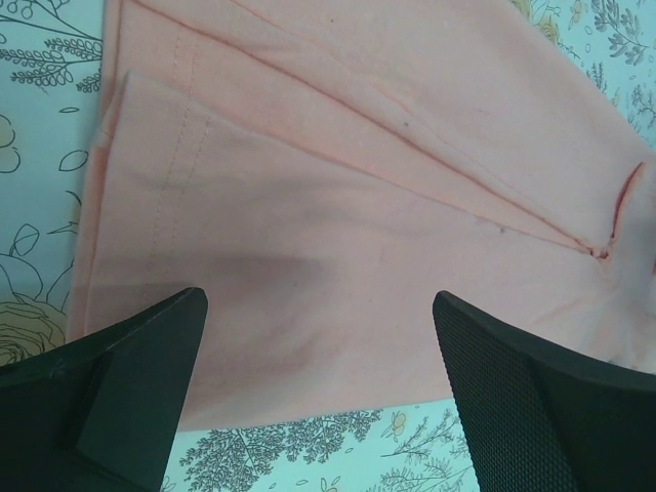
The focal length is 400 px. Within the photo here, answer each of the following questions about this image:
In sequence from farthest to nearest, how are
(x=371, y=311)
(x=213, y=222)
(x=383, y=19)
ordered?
(x=371, y=311), (x=383, y=19), (x=213, y=222)

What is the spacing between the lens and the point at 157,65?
0.135m

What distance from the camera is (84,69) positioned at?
0.124 metres

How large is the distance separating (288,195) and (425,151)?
86 mm

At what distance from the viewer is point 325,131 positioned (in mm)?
177

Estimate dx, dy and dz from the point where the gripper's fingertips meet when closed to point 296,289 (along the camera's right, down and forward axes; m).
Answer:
(-0.009, 0.001, 0.038)

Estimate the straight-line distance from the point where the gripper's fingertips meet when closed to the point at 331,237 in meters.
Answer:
0.050

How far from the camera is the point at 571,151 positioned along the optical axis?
30.0cm

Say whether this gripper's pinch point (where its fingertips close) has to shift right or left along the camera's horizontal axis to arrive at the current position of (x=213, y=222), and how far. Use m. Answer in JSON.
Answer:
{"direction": "left", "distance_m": 0.040}

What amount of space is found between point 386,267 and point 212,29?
138 mm

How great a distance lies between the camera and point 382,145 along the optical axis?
197mm

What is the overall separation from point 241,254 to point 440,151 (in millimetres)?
125

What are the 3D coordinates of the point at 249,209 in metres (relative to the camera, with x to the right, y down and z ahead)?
(-0.029, -0.017, 0.166)

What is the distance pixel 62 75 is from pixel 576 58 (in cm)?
31.1

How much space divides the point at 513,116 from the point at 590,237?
174 millimetres

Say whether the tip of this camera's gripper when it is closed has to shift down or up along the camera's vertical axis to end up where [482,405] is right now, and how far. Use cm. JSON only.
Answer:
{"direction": "down", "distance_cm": 2.3}

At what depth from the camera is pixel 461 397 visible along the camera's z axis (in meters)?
0.119

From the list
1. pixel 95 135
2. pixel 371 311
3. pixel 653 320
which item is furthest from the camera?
pixel 653 320

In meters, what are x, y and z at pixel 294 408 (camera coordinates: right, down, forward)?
(-0.013, 0.081, 0.204)

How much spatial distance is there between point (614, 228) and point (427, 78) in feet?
0.965

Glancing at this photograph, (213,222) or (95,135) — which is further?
(213,222)

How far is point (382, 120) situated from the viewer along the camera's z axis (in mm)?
193

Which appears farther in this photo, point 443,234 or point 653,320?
point 653,320

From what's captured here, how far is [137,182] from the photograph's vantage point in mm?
140

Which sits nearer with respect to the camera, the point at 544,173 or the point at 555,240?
the point at 544,173

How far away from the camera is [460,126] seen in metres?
0.225

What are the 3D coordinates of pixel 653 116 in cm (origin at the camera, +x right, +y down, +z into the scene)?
(31.1, -12.4, 37.1)
